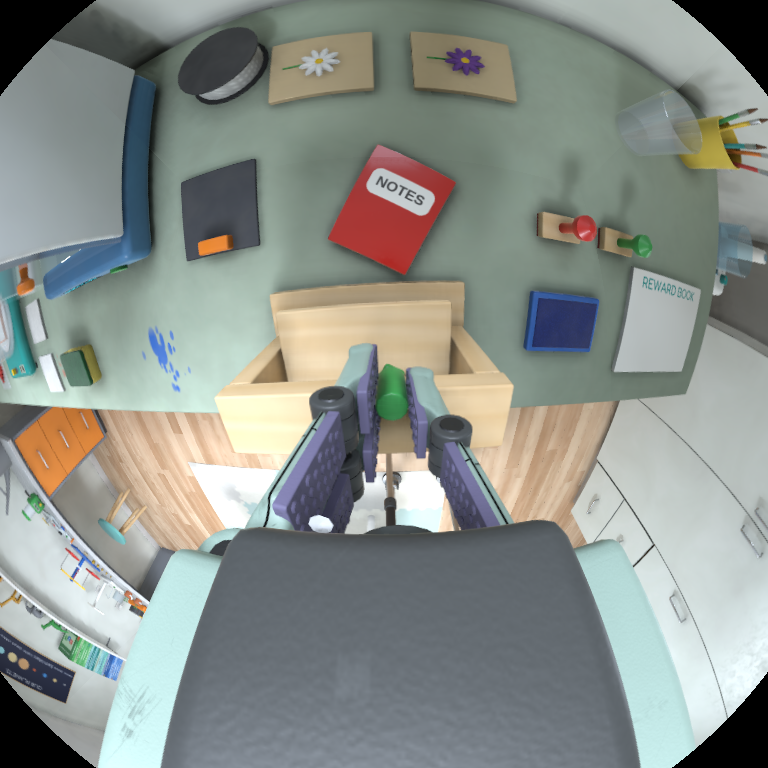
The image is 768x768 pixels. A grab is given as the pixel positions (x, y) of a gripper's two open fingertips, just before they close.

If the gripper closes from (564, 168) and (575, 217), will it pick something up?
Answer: No

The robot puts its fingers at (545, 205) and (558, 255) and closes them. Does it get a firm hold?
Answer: No

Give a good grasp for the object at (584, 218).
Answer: [[569, 205], [574, 250]]

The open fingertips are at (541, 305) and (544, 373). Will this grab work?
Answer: No

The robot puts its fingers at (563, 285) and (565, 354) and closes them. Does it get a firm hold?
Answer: Yes

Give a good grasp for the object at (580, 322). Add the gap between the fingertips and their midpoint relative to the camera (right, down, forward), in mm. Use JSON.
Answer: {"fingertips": [[555, 356], [565, 285]], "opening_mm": 90, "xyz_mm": [211, -74, 295]}

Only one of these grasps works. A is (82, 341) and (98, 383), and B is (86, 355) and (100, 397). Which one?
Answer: A

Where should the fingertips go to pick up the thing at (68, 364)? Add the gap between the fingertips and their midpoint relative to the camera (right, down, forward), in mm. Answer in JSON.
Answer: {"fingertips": [[75, 343], [99, 383]], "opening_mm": 90, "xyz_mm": [-519, -36, 313]}

